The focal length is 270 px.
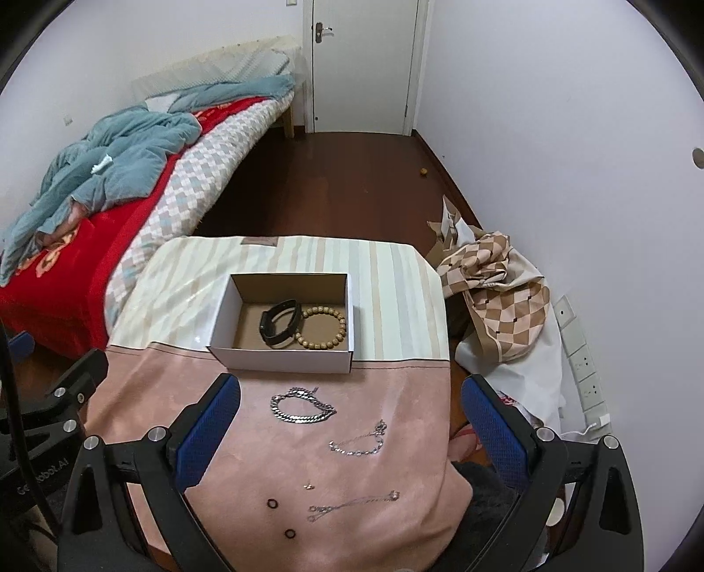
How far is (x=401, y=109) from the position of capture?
1.860m

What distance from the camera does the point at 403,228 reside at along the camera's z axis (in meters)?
1.260

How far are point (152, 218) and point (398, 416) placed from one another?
2.238 ft

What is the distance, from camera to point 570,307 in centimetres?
61.1

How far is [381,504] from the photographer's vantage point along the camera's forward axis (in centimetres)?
25.2

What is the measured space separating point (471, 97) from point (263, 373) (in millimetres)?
1513

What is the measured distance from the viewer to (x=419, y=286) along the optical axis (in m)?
0.444

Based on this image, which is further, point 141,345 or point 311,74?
point 311,74

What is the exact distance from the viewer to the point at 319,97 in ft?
5.758

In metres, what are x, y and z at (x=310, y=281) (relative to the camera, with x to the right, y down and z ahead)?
(-0.055, -0.025, 0.380)

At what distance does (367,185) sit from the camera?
1.480 m

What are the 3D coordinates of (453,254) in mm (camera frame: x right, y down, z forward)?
(326, -139, 806)

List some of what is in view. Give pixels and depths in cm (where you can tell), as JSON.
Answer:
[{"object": "white cardboard box", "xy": [282, 359], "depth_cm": 31.7}, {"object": "black wristband", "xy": [278, 324], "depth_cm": 39.8}, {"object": "wooden bead bracelet", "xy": [324, 328]}, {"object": "thick silver chain bracelet", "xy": [302, 407]}, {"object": "tiny stud", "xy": [309, 485], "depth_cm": 26.5}, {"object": "closed door", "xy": [365, 66], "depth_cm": 154.2}]

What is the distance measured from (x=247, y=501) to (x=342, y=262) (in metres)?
0.403

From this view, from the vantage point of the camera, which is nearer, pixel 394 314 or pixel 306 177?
pixel 394 314

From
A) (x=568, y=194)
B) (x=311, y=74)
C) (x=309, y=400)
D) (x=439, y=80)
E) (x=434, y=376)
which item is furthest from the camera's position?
(x=311, y=74)

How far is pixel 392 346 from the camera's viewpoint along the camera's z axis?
0.385 m

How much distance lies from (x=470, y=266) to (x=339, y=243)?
405 millimetres
